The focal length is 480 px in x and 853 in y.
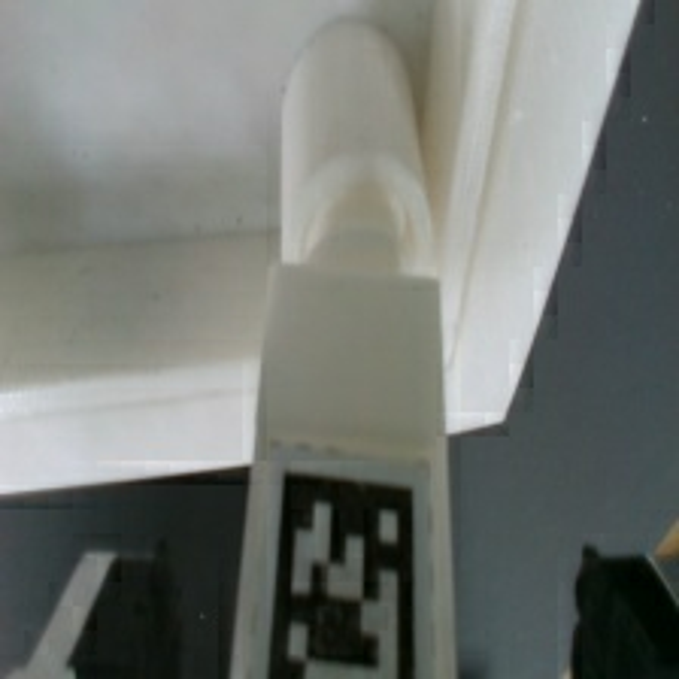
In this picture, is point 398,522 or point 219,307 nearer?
point 398,522

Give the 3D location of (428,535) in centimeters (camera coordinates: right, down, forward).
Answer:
(1.3, 1.7, 7.3)

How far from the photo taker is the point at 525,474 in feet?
0.725

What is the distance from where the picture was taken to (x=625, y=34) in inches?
3.40

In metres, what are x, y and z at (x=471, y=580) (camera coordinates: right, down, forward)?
(0.072, 0.078, 0.271)

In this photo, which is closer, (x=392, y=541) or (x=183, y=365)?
(x=392, y=541)

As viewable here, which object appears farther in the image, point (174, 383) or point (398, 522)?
point (174, 383)

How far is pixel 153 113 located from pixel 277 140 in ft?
0.097

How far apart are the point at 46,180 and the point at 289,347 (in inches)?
3.13

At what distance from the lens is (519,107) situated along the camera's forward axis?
92 millimetres

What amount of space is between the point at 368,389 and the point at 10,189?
3.96 inches

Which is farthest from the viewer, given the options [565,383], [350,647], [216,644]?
[216,644]

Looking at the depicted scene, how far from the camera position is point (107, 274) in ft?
0.421

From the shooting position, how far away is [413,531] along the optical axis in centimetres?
7.3

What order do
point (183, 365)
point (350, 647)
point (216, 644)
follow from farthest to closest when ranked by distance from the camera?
point (216, 644)
point (183, 365)
point (350, 647)

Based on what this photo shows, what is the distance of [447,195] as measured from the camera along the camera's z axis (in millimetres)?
104

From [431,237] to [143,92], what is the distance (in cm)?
6.9

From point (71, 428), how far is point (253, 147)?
6.2cm

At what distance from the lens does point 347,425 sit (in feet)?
0.254

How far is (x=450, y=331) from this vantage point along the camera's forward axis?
0.397 feet

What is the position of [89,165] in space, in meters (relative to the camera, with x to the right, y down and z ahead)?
(-0.064, -0.024, 0.120)

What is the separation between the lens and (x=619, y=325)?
0.177 meters
